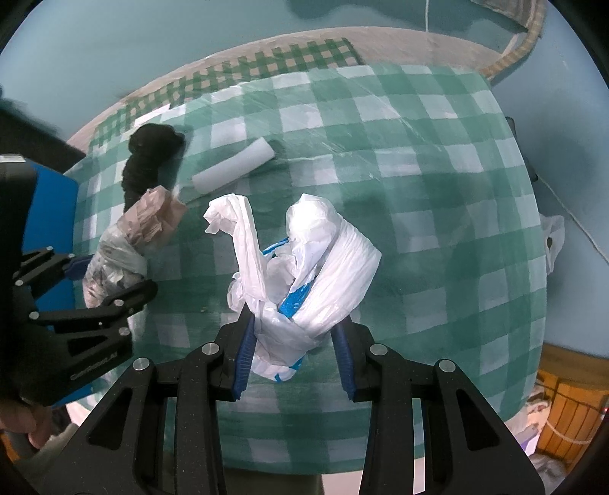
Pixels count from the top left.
The range from the camera to the foam roll at <234, 166> is 176 mm.
Ranking the spot at pixel <263, 109> and the spot at pixel <437, 153> by depth, the farther comes out as the spot at pixel <263, 109>.
Between the spot at pixel <332, 152> and the spot at pixel <357, 275>, the object deeper in the scene is the spot at pixel <332, 152>.
As the crow flies, the spot at pixel <109, 360> to the foam roll at <234, 166> is 162 mm.
From where the picture was taken, the round table at <437, 198> is about 159 mm away.
